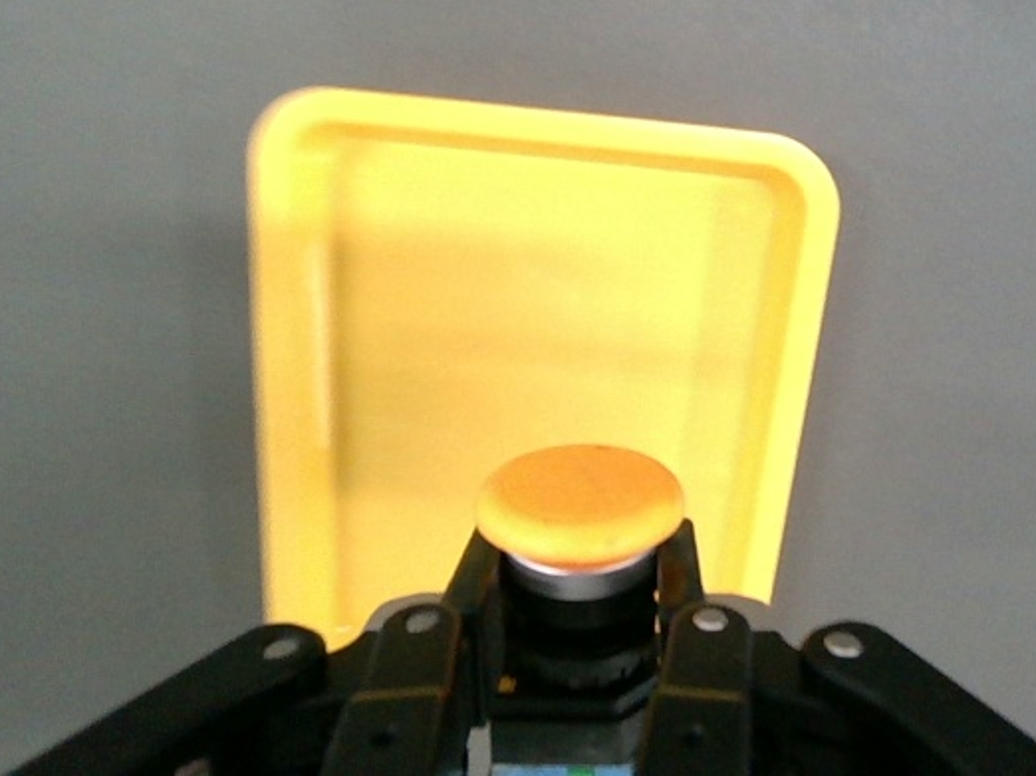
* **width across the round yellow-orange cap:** 4 cm
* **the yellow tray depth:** 39 cm
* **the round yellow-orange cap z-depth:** 14 cm
